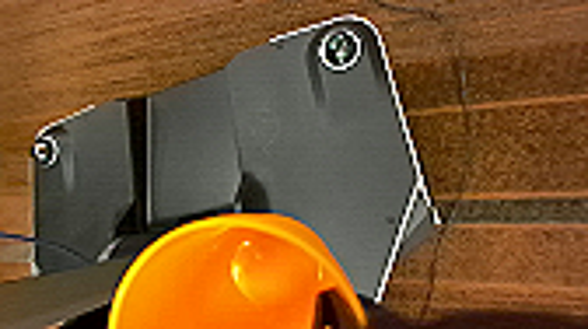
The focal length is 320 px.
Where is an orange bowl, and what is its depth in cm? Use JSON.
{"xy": [232, 271], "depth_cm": 15.1}
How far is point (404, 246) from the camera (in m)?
0.389
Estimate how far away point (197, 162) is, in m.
0.517
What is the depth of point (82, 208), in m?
0.535
